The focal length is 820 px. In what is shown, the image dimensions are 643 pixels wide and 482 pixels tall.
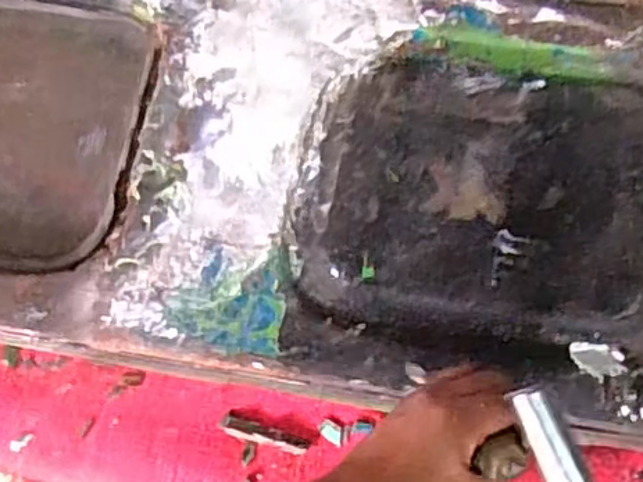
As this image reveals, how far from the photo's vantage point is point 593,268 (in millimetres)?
616

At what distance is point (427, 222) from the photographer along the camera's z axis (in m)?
0.642

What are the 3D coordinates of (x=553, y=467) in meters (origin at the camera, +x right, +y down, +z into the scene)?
(0.129, 0.126, 0.446)

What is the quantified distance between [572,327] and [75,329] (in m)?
0.376

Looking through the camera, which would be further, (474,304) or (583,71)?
(583,71)

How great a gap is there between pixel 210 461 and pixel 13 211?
258 millimetres

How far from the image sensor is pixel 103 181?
0.696 metres

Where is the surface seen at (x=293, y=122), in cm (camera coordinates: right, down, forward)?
(-2.2, -9.6, 68.1)

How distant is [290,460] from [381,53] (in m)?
0.343

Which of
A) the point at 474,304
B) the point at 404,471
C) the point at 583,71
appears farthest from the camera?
the point at 583,71

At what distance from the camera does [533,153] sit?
65.4cm

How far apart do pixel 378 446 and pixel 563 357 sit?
0.663 feet

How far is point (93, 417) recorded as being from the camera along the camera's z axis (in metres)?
0.669

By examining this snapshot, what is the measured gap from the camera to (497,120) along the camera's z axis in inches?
26.22

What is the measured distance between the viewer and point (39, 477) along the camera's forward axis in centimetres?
66.6

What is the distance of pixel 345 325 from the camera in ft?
2.002

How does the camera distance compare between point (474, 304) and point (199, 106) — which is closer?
point (474, 304)

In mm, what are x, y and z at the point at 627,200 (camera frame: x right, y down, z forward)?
(237, -30, 632)

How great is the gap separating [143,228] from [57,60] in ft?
0.615

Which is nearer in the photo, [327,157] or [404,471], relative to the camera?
[404,471]

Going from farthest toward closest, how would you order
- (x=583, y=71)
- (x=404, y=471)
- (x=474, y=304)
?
(x=583, y=71), (x=474, y=304), (x=404, y=471)

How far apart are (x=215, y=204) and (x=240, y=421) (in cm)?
17.4

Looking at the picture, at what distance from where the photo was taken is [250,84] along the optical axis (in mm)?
696
